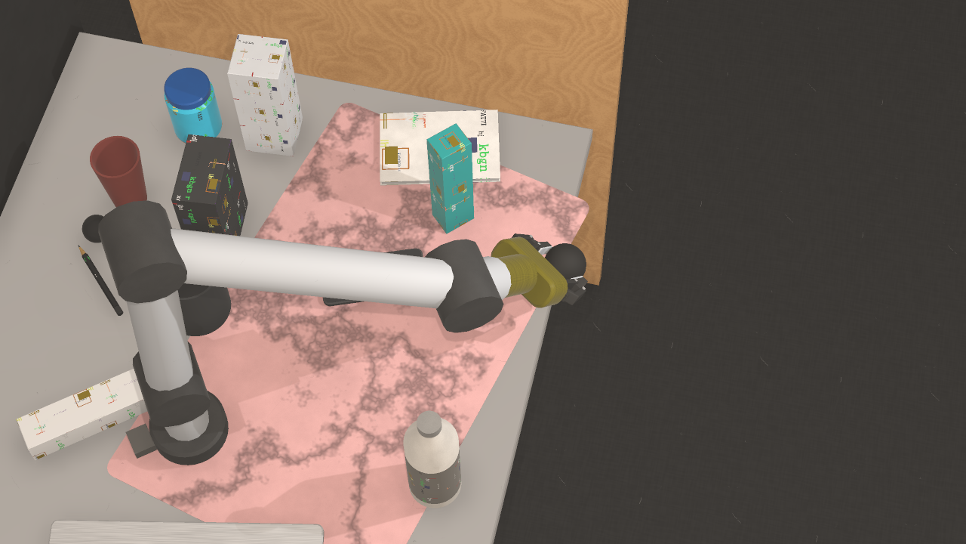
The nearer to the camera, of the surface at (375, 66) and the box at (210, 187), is the box at (210, 187).
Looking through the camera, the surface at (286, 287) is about 1.92 m away.
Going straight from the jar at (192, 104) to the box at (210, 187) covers 0.19 m.
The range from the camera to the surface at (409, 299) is 1.99 m.
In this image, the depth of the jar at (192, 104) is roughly 2.40 m.
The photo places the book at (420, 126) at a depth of 2.48 m.
